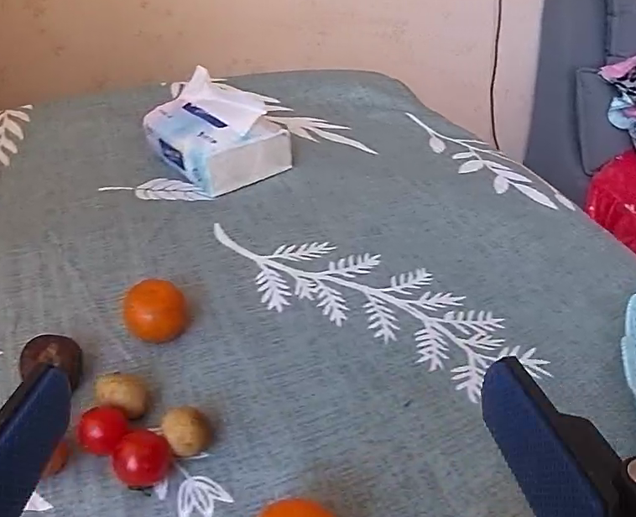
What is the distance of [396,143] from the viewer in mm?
541

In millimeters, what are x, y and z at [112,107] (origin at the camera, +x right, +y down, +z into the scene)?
(-241, -177, 557)

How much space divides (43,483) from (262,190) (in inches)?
12.03

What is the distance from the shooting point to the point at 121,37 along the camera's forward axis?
1.070 metres

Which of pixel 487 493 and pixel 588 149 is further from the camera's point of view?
pixel 588 149

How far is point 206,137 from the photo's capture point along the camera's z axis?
436 millimetres

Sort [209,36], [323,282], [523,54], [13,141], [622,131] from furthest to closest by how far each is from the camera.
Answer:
1. [523,54]
2. [622,131]
3. [209,36]
4. [13,141]
5. [323,282]

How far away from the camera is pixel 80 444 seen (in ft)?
0.797

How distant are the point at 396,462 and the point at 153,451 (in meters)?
0.120

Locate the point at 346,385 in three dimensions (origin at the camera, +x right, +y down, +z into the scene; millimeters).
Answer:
(17, 73, 290)

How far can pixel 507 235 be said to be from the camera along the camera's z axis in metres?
0.406

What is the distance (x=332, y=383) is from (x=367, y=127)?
1.172ft

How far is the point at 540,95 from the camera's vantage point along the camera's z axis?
5.091ft

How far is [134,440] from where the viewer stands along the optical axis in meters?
0.225

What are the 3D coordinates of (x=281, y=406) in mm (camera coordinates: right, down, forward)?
(-19, 82, 277)

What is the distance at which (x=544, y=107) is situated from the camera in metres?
1.558

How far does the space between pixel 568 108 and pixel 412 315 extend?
1.443 m

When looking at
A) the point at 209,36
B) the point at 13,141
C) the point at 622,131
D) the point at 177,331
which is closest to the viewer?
the point at 177,331

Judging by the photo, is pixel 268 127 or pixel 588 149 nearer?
pixel 268 127

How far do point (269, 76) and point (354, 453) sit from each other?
514mm

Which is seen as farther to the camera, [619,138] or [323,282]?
[619,138]

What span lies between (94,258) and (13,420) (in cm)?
30.9

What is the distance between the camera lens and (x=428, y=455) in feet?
0.826
